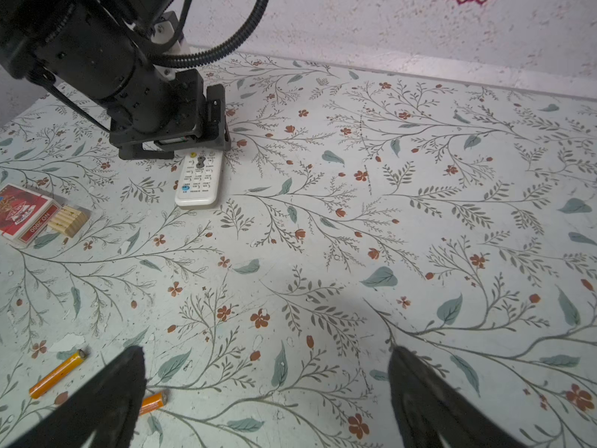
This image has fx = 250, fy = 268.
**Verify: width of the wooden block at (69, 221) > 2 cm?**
yep

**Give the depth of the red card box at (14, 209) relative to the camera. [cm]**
31.1

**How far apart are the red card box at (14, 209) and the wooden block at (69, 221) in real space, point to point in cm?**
7.9

